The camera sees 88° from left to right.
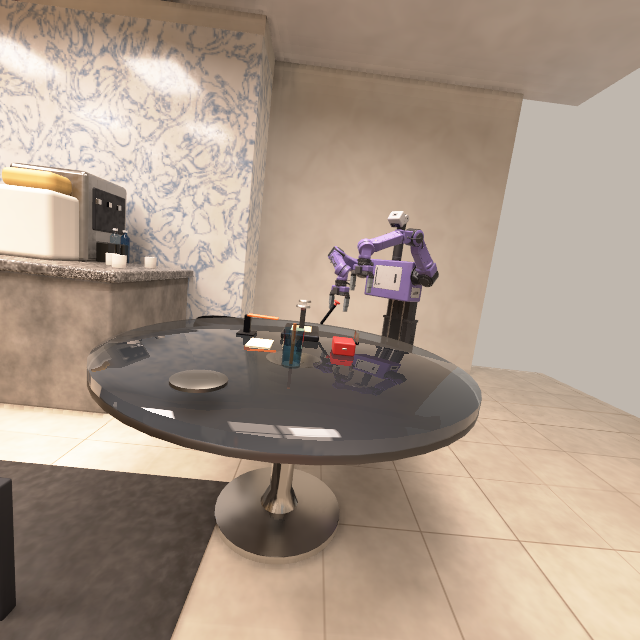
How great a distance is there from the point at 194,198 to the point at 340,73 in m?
2.177

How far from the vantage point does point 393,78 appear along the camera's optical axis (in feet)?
11.928

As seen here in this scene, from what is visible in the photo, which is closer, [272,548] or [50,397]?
[272,548]

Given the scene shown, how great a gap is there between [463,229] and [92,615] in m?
4.255

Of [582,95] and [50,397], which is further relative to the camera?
[582,95]

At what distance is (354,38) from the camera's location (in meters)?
3.118

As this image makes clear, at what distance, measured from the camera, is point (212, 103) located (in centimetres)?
299.6

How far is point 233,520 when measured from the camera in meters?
1.362

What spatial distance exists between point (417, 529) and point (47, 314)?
2431 millimetres

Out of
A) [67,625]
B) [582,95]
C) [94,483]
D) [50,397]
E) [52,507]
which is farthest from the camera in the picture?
[582,95]

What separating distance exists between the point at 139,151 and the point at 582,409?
5.044 metres

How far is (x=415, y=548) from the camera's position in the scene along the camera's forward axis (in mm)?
1375

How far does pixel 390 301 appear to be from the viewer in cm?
230.8

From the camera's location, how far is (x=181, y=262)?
3215 millimetres

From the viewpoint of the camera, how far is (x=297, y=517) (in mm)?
1404

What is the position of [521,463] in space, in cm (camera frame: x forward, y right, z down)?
(215.7, 132.8, 94.6)

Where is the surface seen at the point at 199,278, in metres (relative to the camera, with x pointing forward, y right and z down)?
(3.242, -1.194, -0.411)

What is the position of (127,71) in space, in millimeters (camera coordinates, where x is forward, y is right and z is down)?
(2947, -1734, -2239)

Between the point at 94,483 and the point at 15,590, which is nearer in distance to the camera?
the point at 15,590

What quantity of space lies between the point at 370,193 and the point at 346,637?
3.771 m

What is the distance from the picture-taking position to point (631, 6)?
8.027ft

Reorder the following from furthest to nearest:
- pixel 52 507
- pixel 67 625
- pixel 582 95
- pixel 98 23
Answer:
1. pixel 582 95
2. pixel 98 23
3. pixel 52 507
4. pixel 67 625

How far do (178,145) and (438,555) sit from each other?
3.593m
